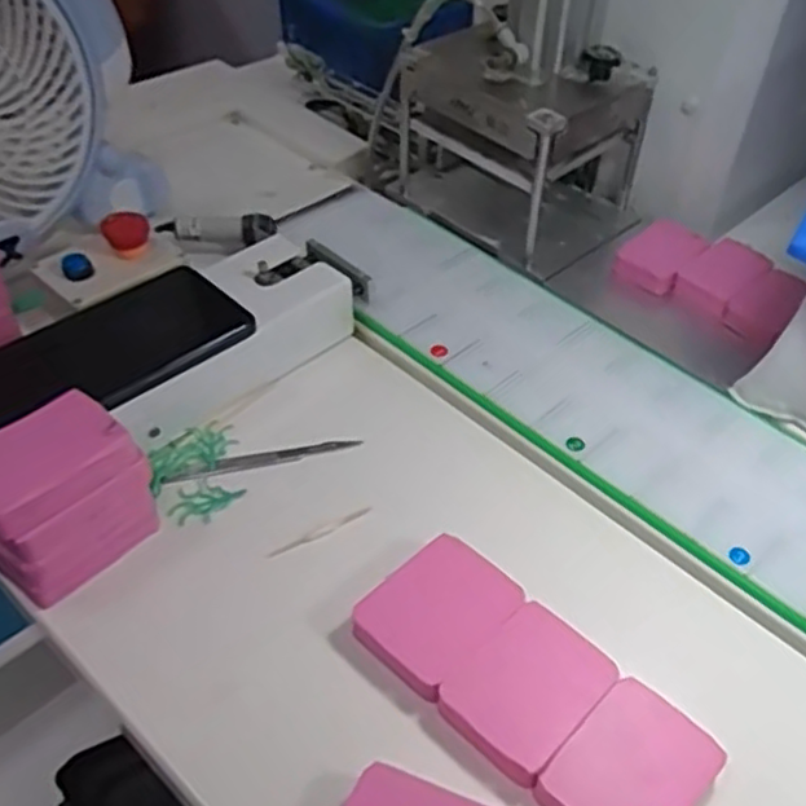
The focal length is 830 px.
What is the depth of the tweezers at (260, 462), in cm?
48.2
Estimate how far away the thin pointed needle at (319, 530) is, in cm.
44.9
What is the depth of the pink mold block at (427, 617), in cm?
41.1
